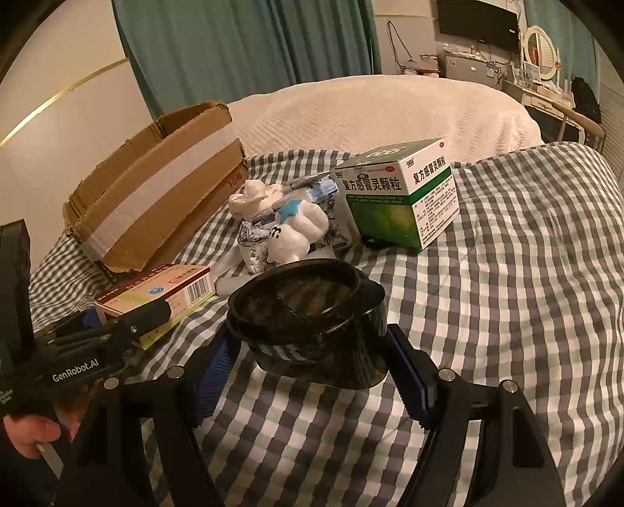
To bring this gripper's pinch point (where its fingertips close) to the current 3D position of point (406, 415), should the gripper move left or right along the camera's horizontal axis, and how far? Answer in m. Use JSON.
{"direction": "right", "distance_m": 0.058}

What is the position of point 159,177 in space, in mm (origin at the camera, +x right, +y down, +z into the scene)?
(-181, -97, 226)

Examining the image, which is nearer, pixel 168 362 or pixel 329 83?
pixel 168 362

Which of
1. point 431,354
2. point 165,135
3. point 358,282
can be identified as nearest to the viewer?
point 358,282

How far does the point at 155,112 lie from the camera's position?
0.810 m

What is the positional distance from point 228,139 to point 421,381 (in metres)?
0.359

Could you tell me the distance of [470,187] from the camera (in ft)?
0.786

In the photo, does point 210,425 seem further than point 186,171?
No

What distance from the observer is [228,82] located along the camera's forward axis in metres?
1.208

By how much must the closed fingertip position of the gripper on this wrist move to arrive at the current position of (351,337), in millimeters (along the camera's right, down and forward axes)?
(13, -7, -41)

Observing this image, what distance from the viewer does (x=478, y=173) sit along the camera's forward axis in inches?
9.72

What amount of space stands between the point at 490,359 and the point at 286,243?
19.0cm

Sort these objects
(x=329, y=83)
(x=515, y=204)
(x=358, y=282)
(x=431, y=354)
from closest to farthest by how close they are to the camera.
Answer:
(x=358, y=282) < (x=431, y=354) < (x=515, y=204) < (x=329, y=83)

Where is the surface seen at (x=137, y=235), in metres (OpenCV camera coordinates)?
(-0.204, -0.028, 0.222)

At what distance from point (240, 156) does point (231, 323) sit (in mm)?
313

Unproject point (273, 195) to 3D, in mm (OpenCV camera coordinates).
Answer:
(-47, -76, 273)

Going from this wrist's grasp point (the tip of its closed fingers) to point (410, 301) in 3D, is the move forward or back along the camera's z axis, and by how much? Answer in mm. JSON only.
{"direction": "forward", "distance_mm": 34}

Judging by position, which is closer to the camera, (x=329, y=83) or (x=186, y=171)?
(x=186, y=171)

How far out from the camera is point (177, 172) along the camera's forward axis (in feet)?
0.809

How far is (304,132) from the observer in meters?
0.383

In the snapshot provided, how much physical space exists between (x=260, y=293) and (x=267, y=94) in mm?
668

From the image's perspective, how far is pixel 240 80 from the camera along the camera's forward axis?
130.2cm

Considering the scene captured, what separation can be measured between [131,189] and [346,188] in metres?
0.231

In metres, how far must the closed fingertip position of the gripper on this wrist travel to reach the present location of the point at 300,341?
0.044

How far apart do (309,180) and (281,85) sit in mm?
2133

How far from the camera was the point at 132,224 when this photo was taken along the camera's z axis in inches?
8.34

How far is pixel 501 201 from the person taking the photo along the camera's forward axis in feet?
0.622
